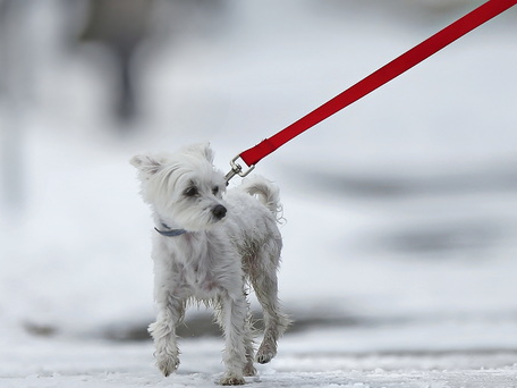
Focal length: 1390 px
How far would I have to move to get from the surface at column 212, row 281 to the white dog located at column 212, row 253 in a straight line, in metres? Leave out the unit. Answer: 0.04
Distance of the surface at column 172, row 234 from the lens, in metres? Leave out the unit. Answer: 2.01
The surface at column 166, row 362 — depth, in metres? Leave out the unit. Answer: 2.05
